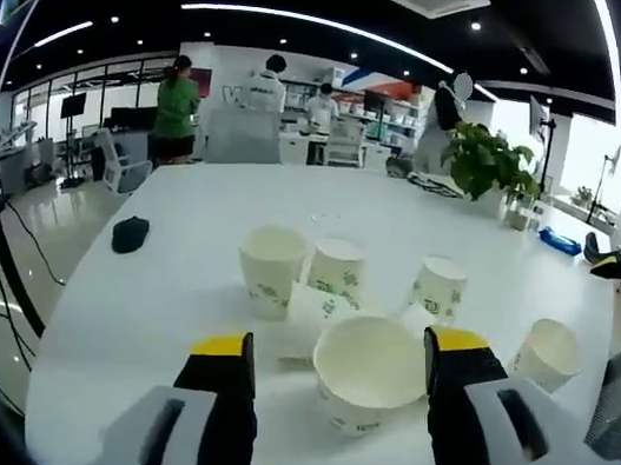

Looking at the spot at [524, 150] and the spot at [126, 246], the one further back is the spot at [524, 150].
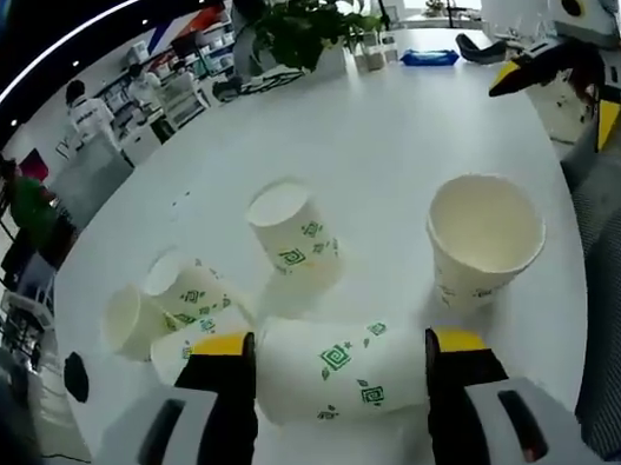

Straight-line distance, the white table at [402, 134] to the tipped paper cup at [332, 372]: 34.7 cm.
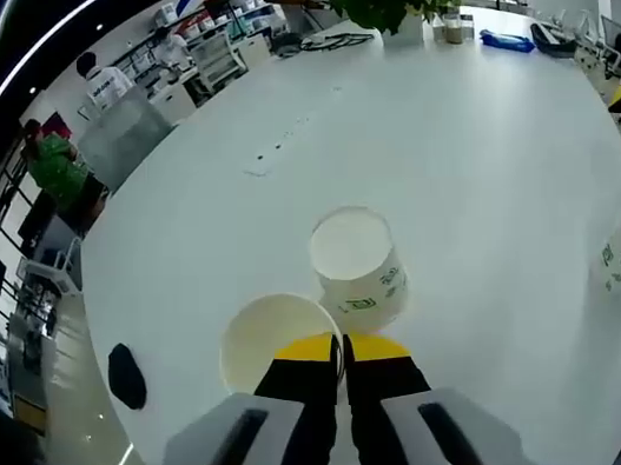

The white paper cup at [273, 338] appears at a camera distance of 12.8 cm.
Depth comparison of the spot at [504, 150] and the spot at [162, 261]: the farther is the spot at [162, 261].
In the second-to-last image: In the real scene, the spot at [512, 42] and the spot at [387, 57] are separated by 387.5 cm, point to point.
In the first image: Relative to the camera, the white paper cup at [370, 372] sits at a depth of 13.0 cm.
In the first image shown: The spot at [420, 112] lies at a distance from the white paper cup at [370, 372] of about 665.7 cm.
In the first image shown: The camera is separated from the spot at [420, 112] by 535.1 cm.
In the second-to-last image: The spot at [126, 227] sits 49.3 cm from the camera.
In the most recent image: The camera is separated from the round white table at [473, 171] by 23.4 cm.
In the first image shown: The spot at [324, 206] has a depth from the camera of 63.0 cm.
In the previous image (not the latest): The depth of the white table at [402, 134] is 34.2 cm.
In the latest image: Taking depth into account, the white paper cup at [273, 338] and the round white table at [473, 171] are 26.3 cm apart.
